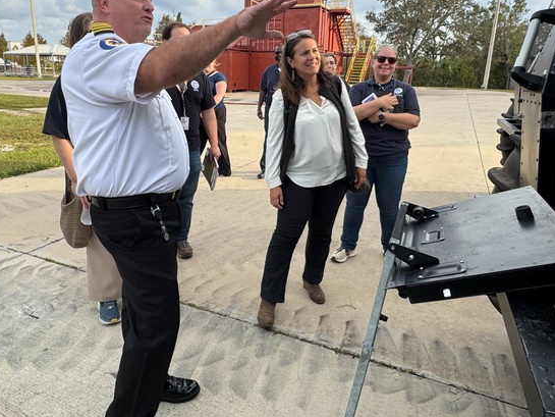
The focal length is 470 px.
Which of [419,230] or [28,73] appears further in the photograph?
[28,73]

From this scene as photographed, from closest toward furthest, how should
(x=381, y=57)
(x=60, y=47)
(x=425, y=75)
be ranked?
(x=381, y=57) → (x=425, y=75) → (x=60, y=47)

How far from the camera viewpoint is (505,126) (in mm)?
3552

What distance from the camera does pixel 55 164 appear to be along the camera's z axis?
6886 millimetres

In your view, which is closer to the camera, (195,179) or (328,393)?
(328,393)

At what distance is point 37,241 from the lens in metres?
4.01

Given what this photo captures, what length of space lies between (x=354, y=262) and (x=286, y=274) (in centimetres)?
118

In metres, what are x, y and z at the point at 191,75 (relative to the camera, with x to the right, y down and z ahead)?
(-0.25, -0.39, 1.33)

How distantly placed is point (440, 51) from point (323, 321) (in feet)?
131

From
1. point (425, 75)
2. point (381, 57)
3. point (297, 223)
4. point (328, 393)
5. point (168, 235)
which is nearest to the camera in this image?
point (168, 235)

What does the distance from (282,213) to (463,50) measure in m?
39.6

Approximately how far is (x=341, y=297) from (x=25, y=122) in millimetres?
10737

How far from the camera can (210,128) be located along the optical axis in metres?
3.82

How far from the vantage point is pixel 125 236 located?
5.63ft

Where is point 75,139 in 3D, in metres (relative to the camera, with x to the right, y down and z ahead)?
(-0.76, -0.26, 1.71)

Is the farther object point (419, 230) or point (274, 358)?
point (274, 358)

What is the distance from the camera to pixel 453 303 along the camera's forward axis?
3302mm

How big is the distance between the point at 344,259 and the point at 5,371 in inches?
95.7

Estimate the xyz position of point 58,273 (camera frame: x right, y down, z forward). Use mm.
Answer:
(-1619, 471, 3453)

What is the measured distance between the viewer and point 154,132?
171cm

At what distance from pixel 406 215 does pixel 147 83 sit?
1.29 metres

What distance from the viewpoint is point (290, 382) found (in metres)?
2.44

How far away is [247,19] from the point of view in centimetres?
133
